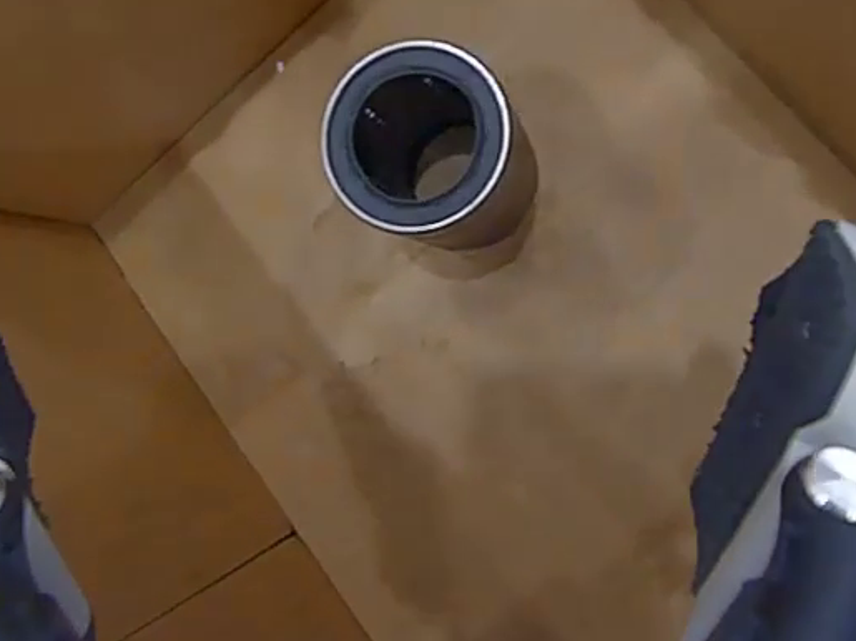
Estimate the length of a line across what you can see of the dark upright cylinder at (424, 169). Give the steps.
True size ~ 5.1 cm
Edges: (407, 238), (456, 46)
Size in pixels = sqrt((456 - 407)**2 + (238 - 46)**2) = 198 px
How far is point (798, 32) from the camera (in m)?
0.203
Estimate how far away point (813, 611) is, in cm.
7.0
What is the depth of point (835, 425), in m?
0.081
